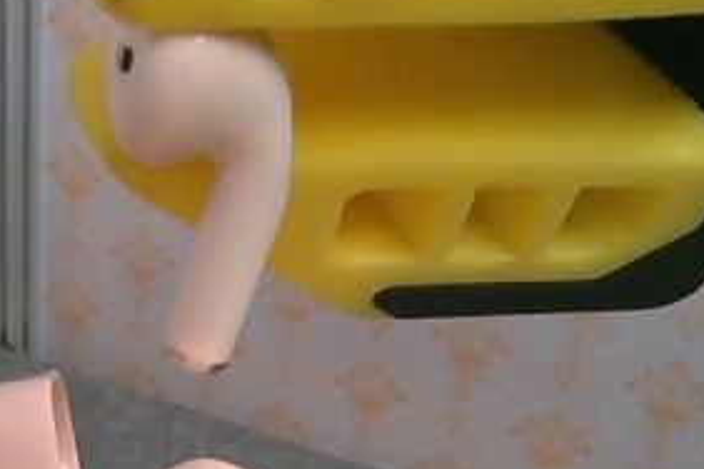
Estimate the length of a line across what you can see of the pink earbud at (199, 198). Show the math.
Actual span ≈ 2.9 cm
Edges: (199, 36), (199, 372)
Span in the image = 372 - 36 = 336 px
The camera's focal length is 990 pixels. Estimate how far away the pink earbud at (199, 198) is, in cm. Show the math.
Depth = focal length × actual span / span in the image = 990 × 2.9 / 336 = 8.5 cm
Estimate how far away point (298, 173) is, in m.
0.085
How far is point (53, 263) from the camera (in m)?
0.882
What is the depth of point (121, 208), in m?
0.830
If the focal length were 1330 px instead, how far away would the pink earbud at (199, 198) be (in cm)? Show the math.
Depth = focal length × actual span / span in the image = 1330 × 2.9 / 336 = 11.5 cm
